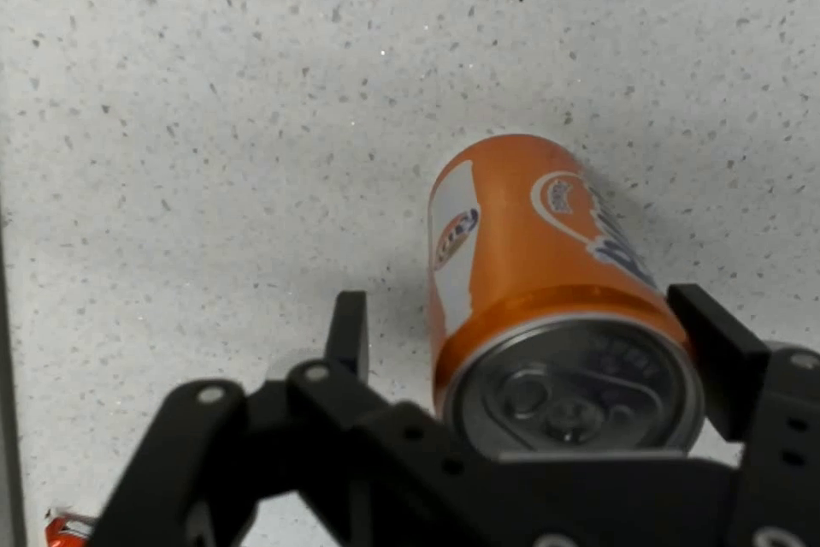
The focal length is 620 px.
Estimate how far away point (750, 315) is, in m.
0.24
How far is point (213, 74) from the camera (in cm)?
19.9
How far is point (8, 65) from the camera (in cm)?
20.0
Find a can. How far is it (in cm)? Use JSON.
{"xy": [563, 371], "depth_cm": 13.2}
